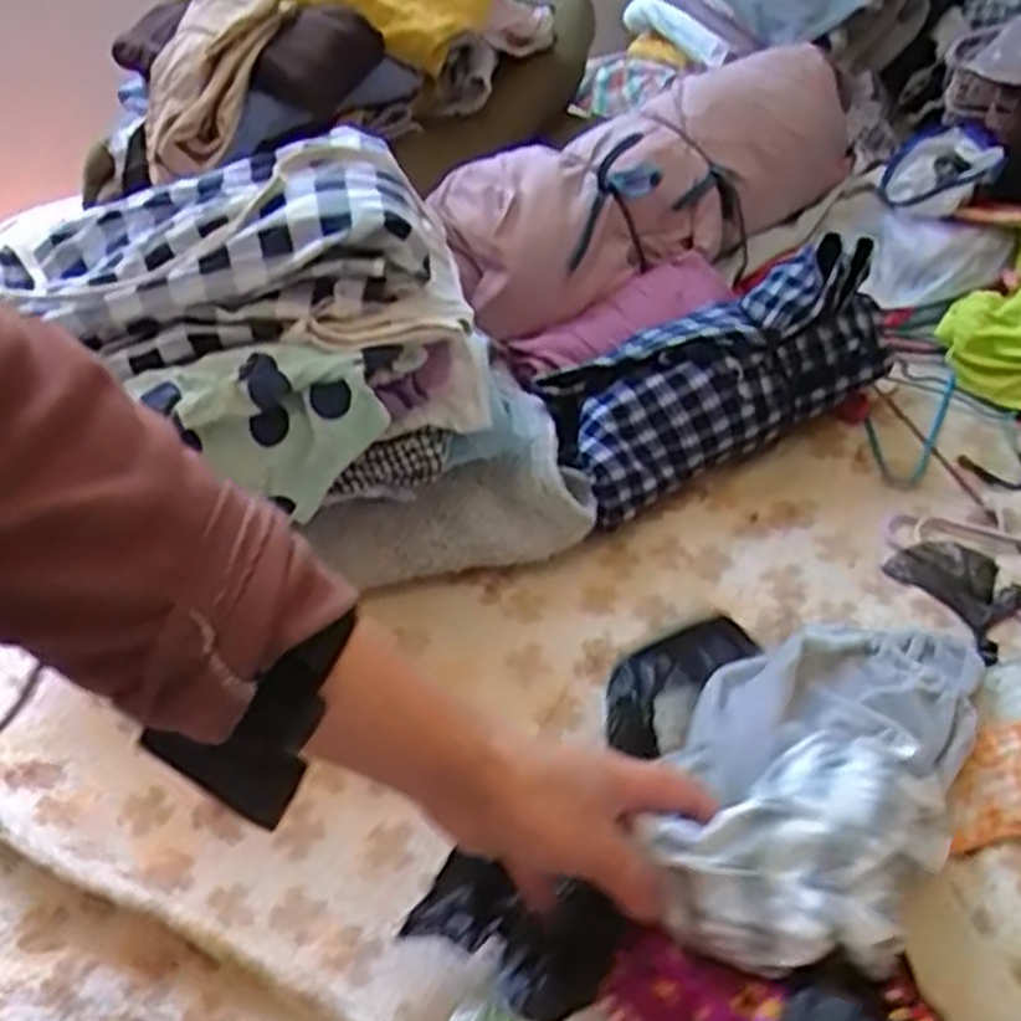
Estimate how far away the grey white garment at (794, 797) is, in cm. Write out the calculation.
Endpoints: (807, 625), (807, 966)
Physical size: about 17.8 cm
Apparent size = 966 - 625 = 341 px
Focal length: about 970 px
Distance = focal length * physical size / apparent size = 970 * 17.8 / 341 = 50.6 cm
